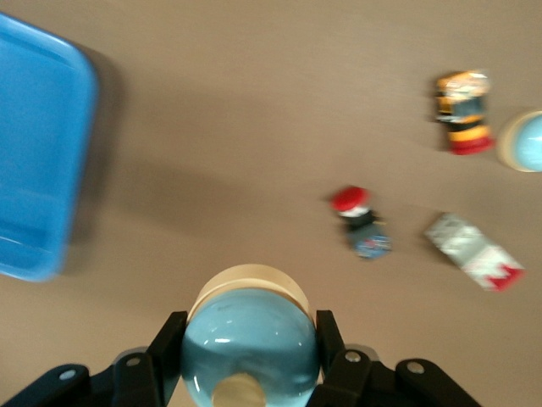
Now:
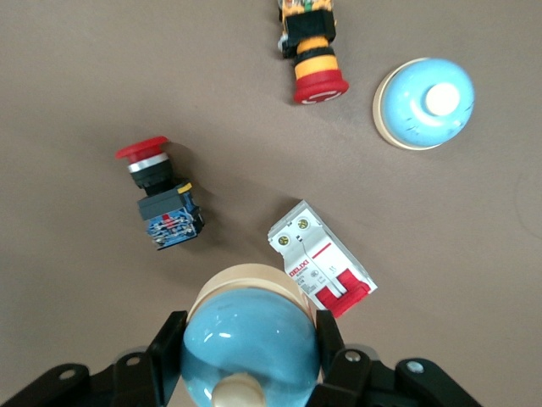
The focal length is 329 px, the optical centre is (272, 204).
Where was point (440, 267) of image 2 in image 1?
out of view
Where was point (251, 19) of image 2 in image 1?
[415, 99]
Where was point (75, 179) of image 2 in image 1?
[292, 221]
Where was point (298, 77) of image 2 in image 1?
[456, 139]
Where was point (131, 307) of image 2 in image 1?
[331, 297]
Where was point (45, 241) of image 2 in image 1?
[271, 263]
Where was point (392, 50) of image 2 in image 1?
[517, 105]
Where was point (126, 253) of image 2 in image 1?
[328, 263]
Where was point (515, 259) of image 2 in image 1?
out of view
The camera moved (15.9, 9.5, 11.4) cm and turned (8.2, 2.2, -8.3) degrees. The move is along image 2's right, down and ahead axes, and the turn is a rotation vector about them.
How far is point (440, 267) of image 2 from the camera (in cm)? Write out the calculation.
In image 1: out of view, so can't triangulate
Depth ≈ 26.8 cm
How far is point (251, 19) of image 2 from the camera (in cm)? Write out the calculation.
In image 1: (415, 99)
Lens distortion: small
Corrected for the turn = (415, 99) rotated by (-8.2, -2.2, 8.3) degrees = (406, 170)
Parallax in x = 406 − 251 = 155 px
Pixels from centre = 406 − 272 = 134 px
Depth = (focal length × move right − pixels from centre × move ahead) ÷ parallax = (329 × 15.9 − 134 × 11.4) ÷ 155 = (5231.1 − 1527.6) ÷ 155 = 3703.5 ÷ 155 = 23.9 cm
